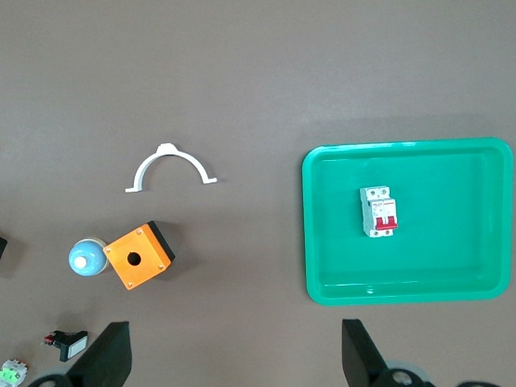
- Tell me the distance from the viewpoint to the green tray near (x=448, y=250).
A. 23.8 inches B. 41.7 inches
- A. 23.8 inches
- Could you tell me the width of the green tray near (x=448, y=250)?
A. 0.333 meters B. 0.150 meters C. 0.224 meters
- A. 0.333 meters
